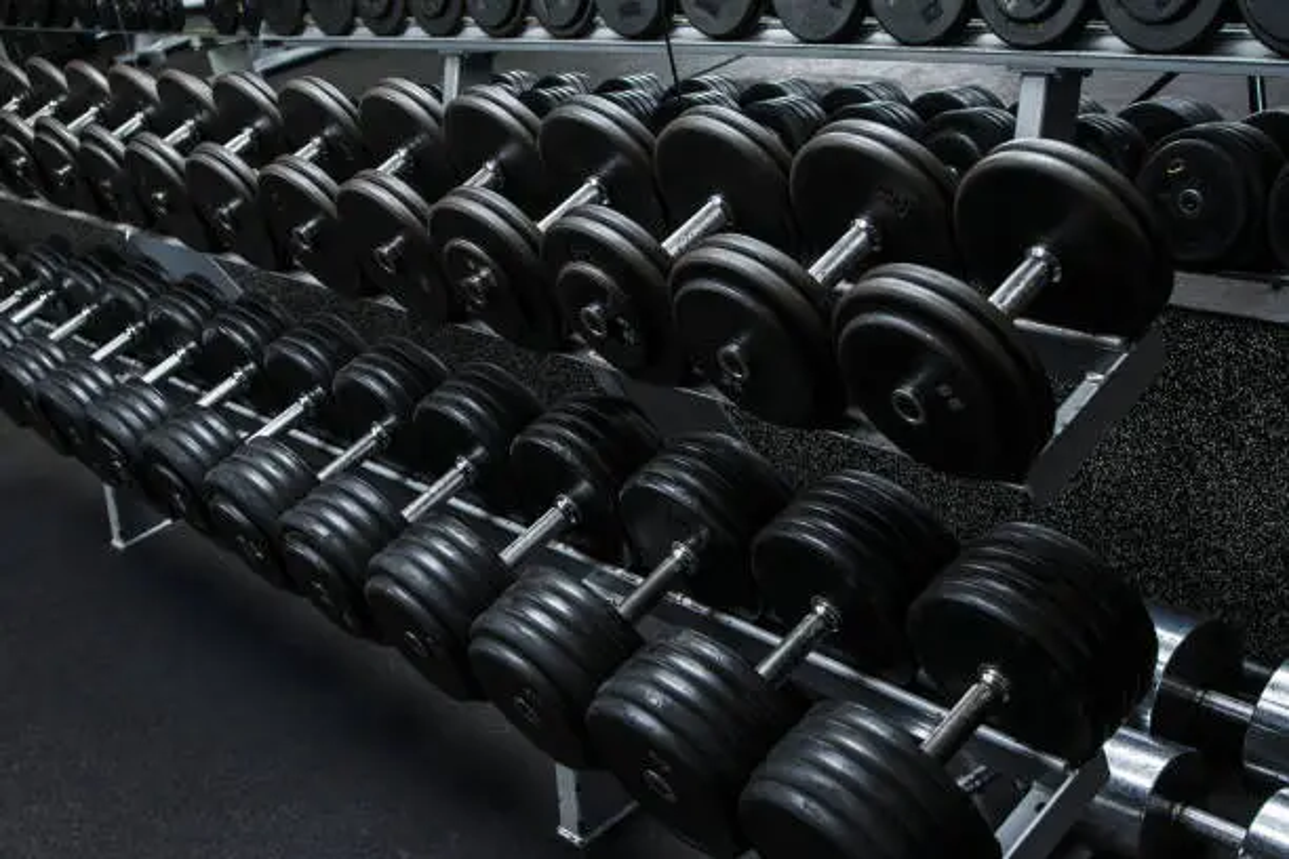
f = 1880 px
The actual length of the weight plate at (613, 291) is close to 0.19m.
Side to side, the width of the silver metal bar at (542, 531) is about 0.03m.
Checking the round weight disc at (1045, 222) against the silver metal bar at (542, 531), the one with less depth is the round weight disc.
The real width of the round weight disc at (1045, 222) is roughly 0.20m.
